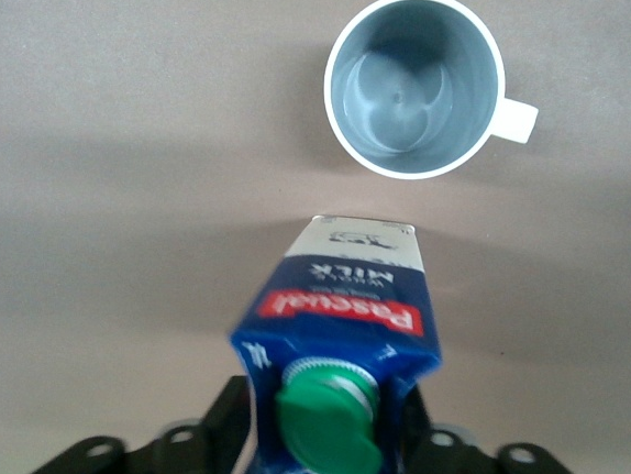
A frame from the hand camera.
Looking at the image, how far left or right of the fingertips is the milk seen at x=346, y=304? Tell me briefly.
That's 0.9 cm right.
What's the distance to the milk seen at x=346, y=304 from the camera position? Tell me briefly.
The milk seen at x=346, y=304 sits about 14.2 cm away.
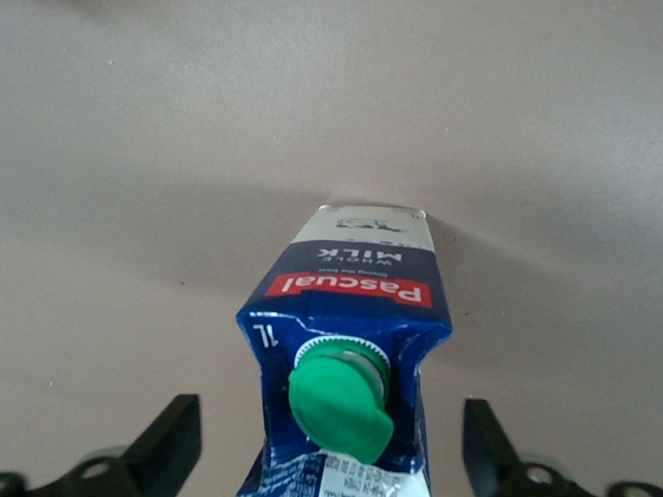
Looking at the image, how far left or right of the fingertips is the milk seen at x=348, y=353? Tell me briefly.
That's 0.7 cm right.
What's the distance to the milk seen at x=348, y=353 from the camera position? Tell me briefly.
The milk seen at x=348, y=353 sits about 13.2 cm away.
